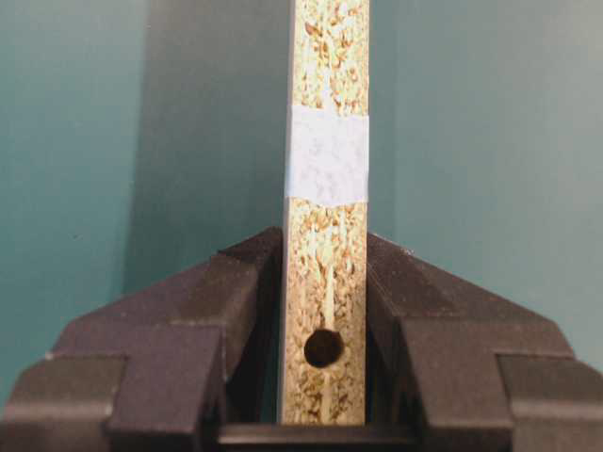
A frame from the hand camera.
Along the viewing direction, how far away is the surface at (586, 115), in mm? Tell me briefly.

From the viewpoint of this photo, the surface at (586, 115) is 181 millimetres away.

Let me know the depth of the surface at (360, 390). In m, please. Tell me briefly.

Seen from the camera, the surface at (360, 390) lies at a depth of 0.127 metres.

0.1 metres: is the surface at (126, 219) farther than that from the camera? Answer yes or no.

yes

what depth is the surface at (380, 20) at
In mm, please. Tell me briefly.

Looking through the camera, the surface at (380, 20) is about 180 millimetres away.

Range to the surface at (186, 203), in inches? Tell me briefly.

The surface at (186, 203) sits 6.7 inches from the camera.

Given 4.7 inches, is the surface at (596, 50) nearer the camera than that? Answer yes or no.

no

